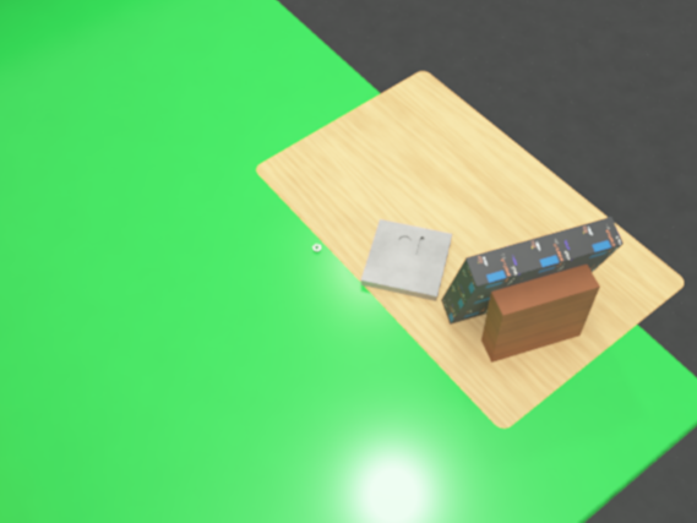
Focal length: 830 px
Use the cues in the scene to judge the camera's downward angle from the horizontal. 56°
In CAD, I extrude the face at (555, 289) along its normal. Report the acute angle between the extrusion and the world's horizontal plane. 90°
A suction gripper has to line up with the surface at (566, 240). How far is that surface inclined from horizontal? 16°
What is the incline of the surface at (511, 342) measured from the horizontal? 90°
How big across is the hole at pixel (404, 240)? 0.6 in
